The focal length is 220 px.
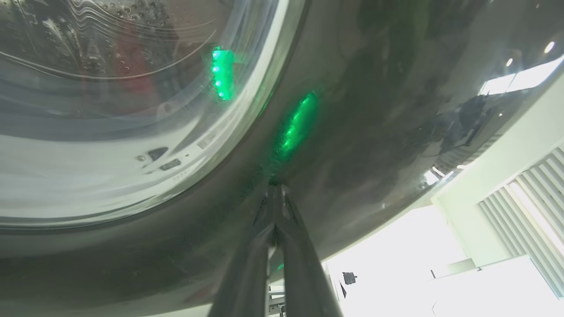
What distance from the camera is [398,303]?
129.0 centimetres

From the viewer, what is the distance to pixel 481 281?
122.1 centimetres

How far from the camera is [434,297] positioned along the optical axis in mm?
1254
